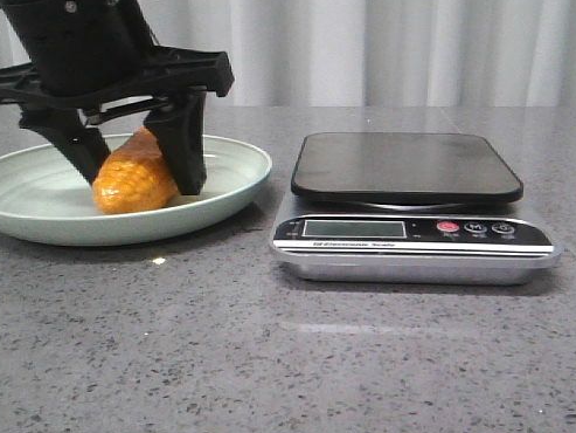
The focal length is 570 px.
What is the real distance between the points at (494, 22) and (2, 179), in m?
0.657
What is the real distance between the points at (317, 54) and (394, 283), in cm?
55.0
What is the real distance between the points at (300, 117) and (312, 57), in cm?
9.9
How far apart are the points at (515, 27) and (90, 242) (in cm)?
68.8
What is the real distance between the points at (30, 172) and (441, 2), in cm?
53.1
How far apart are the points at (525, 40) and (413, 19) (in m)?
0.156
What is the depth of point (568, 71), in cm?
81.2
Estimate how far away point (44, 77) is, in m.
0.314
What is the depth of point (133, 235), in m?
0.312
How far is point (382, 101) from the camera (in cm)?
83.4
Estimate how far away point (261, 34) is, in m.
0.740
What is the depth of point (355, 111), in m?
0.763
